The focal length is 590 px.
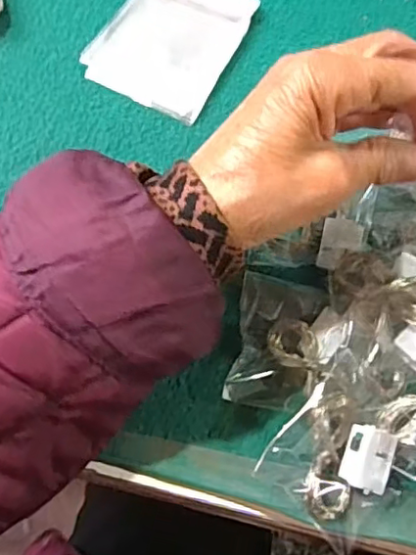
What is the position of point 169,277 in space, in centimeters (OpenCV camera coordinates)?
(-1.4, 0.0, 22.5)

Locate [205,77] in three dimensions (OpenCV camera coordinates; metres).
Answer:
(-0.002, -0.121, 0.353)

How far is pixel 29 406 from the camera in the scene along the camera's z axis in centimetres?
23.9

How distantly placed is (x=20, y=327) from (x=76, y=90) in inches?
7.10

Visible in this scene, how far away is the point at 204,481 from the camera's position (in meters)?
0.289

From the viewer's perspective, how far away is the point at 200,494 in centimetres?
29.1

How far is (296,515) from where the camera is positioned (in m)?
0.281

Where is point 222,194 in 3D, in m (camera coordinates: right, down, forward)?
(0.006, -0.032, 0.228)

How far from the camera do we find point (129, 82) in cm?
35.3

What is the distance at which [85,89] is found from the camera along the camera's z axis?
35.2 centimetres

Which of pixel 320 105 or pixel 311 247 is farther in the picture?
pixel 311 247

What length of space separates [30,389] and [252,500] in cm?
11.9

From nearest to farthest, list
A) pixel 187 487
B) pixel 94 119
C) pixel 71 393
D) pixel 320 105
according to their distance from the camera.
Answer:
pixel 320 105, pixel 71 393, pixel 187 487, pixel 94 119

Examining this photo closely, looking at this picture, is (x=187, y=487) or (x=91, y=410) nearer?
(x=91, y=410)

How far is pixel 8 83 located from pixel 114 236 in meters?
0.186

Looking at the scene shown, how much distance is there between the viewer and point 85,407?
251mm

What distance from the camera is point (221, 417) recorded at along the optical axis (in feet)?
0.968

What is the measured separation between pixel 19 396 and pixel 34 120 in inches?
7.06

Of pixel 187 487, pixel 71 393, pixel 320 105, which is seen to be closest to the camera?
pixel 320 105

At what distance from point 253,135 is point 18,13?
0.743ft

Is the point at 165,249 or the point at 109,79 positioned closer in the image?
the point at 165,249

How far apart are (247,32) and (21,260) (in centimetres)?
21.8

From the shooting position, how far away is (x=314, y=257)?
31.2cm
